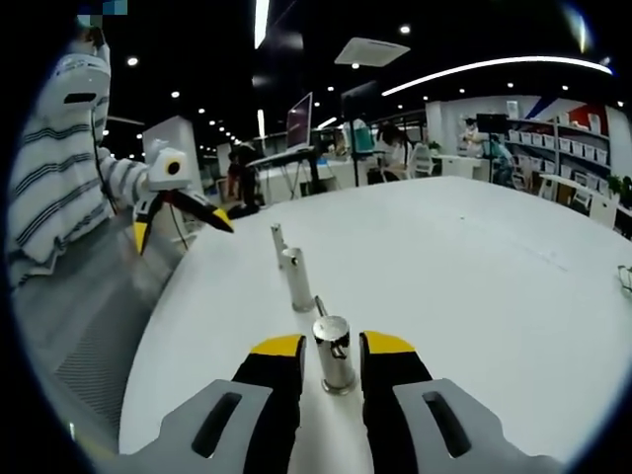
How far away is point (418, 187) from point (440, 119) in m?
5.512

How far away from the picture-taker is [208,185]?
4794mm

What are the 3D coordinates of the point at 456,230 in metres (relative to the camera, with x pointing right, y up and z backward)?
(0.239, 0.019, -0.331)

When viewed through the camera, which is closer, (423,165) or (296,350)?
(296,350)

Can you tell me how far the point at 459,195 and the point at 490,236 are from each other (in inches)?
13.10

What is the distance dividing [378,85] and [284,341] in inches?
81.79

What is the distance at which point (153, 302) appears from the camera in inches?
9.67

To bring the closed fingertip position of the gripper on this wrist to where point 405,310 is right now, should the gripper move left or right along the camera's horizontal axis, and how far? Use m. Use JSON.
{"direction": "right", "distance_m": 0.073}

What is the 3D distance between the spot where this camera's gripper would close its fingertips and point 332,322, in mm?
25

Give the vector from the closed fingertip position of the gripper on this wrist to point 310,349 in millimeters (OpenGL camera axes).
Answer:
(-17, -30, -36)

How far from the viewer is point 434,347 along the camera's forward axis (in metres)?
0.140

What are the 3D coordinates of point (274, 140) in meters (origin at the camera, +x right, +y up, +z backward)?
(-1.383, 2.670, -5.003)

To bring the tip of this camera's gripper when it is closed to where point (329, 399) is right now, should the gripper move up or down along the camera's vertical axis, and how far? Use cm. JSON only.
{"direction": "down", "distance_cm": 4.8}

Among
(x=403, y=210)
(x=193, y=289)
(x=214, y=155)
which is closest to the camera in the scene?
(x=193, y=289)

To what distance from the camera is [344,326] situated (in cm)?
10.4

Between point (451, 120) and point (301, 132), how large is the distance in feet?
17.950

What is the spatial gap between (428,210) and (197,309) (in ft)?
1.606

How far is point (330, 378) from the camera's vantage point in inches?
4.60

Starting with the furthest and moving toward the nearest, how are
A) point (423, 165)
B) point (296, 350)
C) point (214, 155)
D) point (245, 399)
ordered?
point (214, 155) > point (423, 165) > point (296, 350) > point (245, 399)

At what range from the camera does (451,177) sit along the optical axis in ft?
2.949

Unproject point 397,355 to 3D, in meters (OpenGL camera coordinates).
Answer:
(0.031, -0.051, -0.079)

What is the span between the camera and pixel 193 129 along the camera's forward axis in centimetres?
373.3

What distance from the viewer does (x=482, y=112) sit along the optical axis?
325.7 cm

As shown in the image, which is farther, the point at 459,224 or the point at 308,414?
the point at 459,224

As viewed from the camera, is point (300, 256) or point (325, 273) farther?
point (325, 273)

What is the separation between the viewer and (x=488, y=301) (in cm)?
16.6

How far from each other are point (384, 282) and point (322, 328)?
14.6 cm
